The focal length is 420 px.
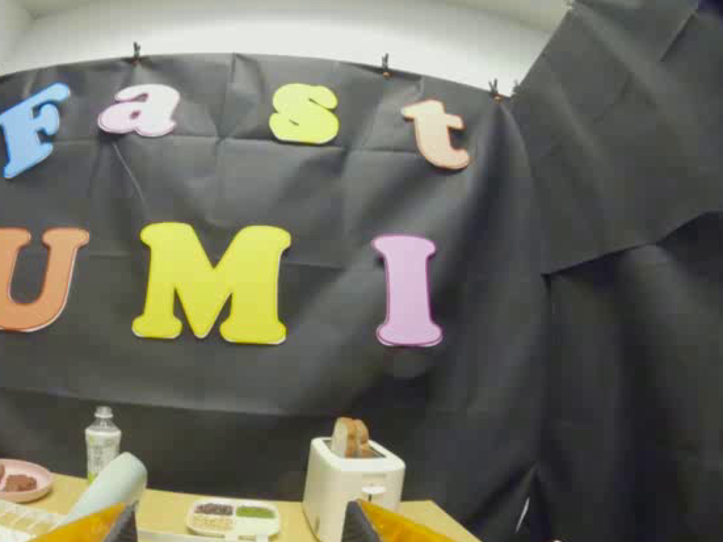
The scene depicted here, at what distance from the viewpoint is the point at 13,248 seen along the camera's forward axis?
0.749 metres

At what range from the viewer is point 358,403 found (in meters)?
0.868

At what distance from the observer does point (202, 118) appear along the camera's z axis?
975 millimetres

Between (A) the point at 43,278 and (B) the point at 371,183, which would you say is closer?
(A) the point at 43,278

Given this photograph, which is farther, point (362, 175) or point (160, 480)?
point (362, 175)

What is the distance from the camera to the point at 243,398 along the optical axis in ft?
2.669

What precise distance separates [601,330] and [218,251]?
87.3cm

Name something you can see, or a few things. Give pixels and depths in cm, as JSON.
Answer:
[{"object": "small bottle", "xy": [103, 438], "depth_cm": 52.8}, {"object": "small divided tray", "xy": [234, 517], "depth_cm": 55.4}, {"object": "white toaster", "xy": [352, 490], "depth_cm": 53.2}]

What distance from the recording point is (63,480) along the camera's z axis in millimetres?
593

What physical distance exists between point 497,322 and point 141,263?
0.832m

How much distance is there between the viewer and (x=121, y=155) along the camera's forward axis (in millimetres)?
898

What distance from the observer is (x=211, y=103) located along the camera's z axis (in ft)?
3.256

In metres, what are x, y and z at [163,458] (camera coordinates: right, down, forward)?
(-0.401, 0.445, 0.726)

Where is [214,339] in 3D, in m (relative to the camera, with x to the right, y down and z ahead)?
(-0.307, 0.162, 0.839)

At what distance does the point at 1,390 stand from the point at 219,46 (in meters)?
1.234

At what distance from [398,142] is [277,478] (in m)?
0.975

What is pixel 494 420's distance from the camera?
0.896 m
